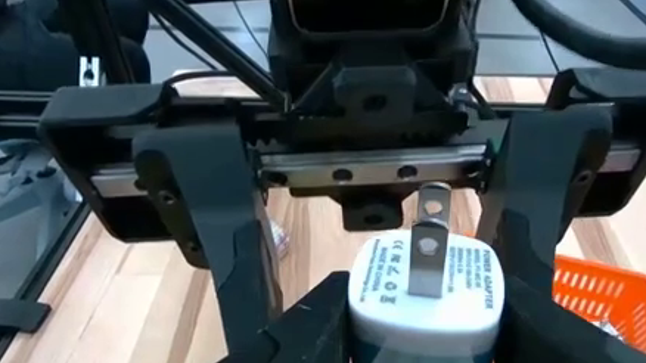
Depth estimate for the point at <367, 120>, please. Use cm. Number only. 14.1
What's the distance to the point at <78, 233> from the camera position in cm? Number only. 49.0
So how far away from us is the point at <286, 356> in this picture in cm? Number only. 6.8
Figure out the depth difference between the point at <11, 22> and the closer point at <605, 348>
Use cm. Number only. 123.0
Looking at this photo, is the point at <490, 81> farther from the camera than the point at <431, 64>? Answer yes or no. Yes
How far would I have to move to get from the point at <78, 233> to the point at <11, 22> in a straight line in cm? Number only. 105.8
